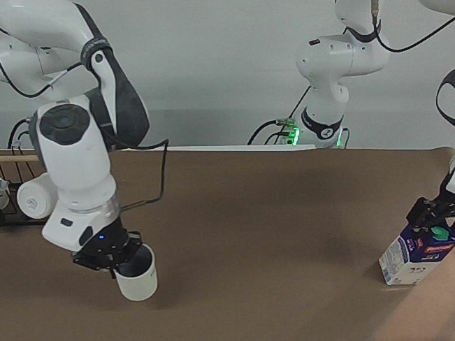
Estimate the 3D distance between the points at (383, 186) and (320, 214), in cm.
21.2
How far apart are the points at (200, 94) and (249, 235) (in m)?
0.976
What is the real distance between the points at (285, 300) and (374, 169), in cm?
50.9
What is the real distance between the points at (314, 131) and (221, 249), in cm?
53.4
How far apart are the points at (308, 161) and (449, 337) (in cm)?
57.0
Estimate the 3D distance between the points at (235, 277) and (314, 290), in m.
0.183
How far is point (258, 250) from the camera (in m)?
1.050
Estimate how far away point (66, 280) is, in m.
0.991
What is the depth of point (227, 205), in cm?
113.5
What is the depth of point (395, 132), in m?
2.054
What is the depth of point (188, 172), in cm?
120.1
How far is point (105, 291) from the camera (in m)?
0.974
